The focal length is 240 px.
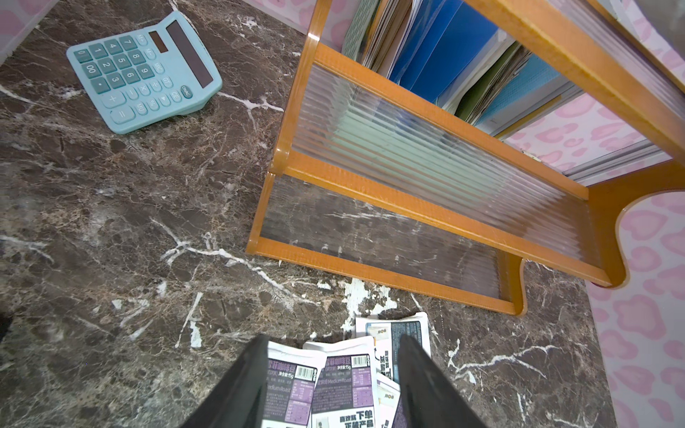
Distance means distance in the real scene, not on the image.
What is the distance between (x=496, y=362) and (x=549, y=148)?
577 millimetres

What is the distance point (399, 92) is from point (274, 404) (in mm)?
356

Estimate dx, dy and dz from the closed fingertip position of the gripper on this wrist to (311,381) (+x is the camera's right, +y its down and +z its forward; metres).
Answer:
(-0.027, 0.140, 0.194)

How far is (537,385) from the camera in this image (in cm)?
43.8

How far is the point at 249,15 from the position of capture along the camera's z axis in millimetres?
426

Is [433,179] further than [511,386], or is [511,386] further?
[511,386]

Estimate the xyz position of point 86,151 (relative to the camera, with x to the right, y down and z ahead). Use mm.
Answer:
(-288, -67, 277)

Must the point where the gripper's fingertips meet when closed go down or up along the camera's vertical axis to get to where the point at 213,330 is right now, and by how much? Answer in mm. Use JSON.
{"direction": "down", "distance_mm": 76}

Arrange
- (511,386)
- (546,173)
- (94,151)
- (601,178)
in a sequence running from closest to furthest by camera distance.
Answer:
(94,151) → (546,173) → (511,386) → (601,178)

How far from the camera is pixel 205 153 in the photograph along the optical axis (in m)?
0.329

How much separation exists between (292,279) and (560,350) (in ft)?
1.884

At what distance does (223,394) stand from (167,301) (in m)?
0.261

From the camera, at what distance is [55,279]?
0.238 metres

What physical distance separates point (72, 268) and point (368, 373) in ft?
1.151

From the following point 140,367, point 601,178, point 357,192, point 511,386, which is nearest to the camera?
point 357,192

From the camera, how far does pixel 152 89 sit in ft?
0.996

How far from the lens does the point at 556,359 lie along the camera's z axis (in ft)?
1.565

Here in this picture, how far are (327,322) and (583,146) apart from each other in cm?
81.3

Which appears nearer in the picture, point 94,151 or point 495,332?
point 94,151

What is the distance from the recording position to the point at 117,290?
25.3cm

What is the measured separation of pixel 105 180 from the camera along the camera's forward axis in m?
0.277

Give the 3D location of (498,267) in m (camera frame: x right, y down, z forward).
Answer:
(0.328, 0.101, 0.479)

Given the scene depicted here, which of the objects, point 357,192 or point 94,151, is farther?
point 94,151

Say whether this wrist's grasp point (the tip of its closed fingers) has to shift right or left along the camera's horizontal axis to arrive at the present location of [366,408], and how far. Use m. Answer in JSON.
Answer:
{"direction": "right", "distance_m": 0.040}

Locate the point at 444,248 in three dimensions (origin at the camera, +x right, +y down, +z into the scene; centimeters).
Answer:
(20.5, 6.2, 44.5)

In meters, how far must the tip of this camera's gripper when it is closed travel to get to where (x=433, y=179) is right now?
0.224

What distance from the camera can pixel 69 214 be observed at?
0.256 metres
